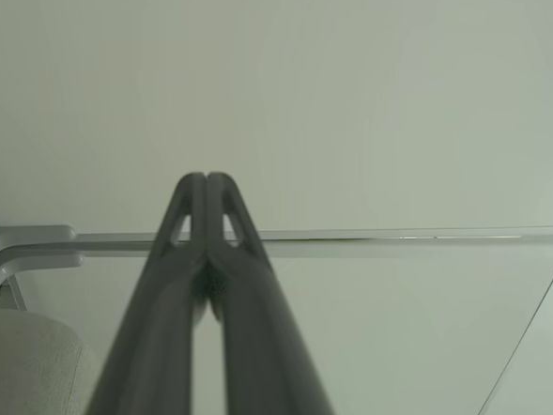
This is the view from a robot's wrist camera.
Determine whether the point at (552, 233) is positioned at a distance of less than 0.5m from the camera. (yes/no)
No
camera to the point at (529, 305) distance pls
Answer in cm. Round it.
Approx. 110cm
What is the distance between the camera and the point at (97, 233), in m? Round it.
Approx. 0.87m
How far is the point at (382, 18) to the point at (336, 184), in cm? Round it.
Approx. 30cm
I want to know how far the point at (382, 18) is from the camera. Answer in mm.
Approx. 647mm
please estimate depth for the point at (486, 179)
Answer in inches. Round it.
Approx. 34in
